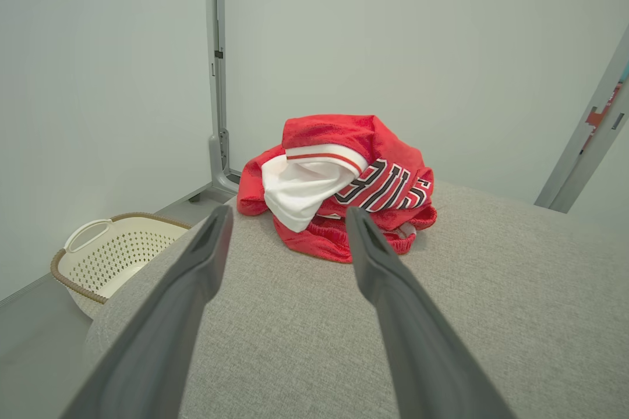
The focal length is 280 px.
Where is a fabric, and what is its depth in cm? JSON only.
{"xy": [538, 284], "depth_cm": 27.2}
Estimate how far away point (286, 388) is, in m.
0.198
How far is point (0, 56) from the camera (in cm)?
43.0
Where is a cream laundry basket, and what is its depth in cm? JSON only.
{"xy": [92, 268], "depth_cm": 65.2}
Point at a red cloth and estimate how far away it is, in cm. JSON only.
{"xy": [390, 190], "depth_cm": 26.4}
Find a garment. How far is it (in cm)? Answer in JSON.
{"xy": [341, 163], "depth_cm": 25.0}
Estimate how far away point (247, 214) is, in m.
0.357
